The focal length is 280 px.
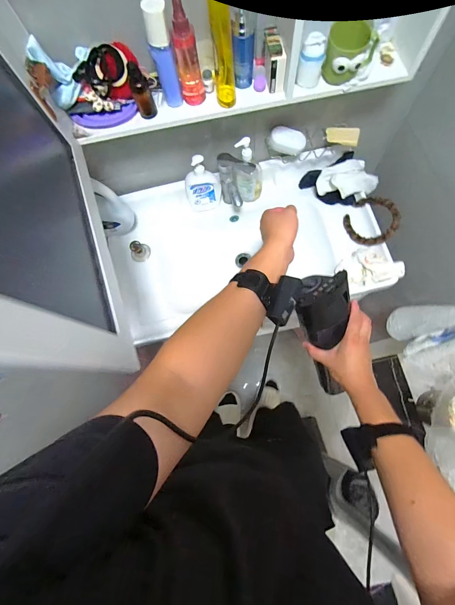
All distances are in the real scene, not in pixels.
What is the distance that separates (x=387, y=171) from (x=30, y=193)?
3.421ft

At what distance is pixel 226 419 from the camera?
1.415 m

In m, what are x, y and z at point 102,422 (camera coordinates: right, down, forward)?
(-0.103, 0.099, 0.242)

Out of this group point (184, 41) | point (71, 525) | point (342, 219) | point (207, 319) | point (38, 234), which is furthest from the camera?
point (342, 219)

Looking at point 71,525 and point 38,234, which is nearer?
point 71,525

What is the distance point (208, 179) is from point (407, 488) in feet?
2.650

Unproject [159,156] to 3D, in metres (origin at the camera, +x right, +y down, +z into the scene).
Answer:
(-0.204, -0.437, 0.839)

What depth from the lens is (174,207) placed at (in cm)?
93.0

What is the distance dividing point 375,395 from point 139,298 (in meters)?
0.694

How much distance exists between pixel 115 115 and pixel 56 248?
0.334 m

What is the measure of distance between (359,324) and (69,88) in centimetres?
70.8

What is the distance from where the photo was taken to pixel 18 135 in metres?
0.521

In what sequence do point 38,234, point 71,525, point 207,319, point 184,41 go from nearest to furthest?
point 71,525
point 207,319
point 184,41
point 38,234

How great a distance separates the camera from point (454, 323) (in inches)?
29.07

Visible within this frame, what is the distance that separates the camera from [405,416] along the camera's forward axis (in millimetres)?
1372

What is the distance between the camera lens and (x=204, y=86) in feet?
1.879

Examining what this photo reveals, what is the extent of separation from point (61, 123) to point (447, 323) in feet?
3.313

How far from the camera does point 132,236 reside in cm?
89.0

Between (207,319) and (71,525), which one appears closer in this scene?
(71,525)

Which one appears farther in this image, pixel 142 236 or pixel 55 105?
pixel 142 236

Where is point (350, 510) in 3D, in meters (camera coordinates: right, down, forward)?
(0.320, 0.540, 0.745)

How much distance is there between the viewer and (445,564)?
12.10 inches

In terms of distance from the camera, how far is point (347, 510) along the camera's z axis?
2.462 feet
